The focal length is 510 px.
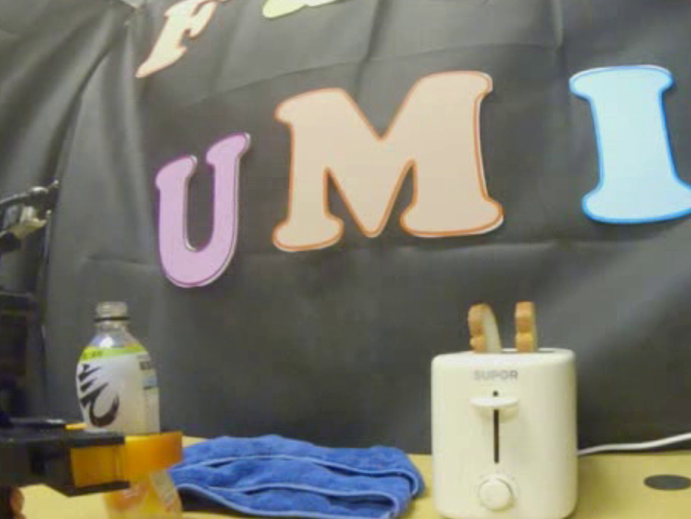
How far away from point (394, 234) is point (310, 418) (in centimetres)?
38.3

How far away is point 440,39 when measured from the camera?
87.4 cm

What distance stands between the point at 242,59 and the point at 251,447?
3.090 ft

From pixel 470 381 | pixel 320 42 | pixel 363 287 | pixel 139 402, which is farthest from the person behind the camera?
pixel 320 42

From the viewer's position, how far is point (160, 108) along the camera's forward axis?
115.5cm

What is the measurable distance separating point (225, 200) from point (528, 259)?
59.3cm

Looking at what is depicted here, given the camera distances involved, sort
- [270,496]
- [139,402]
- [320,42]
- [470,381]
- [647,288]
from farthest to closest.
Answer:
[320,42], [647,288], [270,496], [470,381], [139,402]

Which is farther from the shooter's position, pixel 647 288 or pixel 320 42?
pixel 320 42

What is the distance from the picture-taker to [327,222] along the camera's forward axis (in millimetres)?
853

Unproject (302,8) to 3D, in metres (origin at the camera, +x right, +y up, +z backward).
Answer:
(-0.151, 0.673, -1.038)

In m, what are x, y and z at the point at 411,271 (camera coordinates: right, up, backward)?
(0.106, -0.022, -0.789)

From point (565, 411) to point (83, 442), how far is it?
38.2 centimetres

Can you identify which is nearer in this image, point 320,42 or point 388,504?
point 388,504

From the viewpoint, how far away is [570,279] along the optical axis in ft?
2.216

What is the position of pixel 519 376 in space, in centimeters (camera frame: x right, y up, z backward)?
(14.4, -11.0, -38.1)

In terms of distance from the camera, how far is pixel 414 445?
2.451 ft

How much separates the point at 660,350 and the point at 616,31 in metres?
0.658

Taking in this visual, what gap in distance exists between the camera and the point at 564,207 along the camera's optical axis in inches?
27.59

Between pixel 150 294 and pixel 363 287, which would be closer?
pixel 363 287

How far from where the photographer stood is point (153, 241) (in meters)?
1.048

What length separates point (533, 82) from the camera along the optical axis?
0.774m

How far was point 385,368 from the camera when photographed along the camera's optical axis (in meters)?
0.782

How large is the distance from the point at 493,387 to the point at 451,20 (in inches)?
32.92
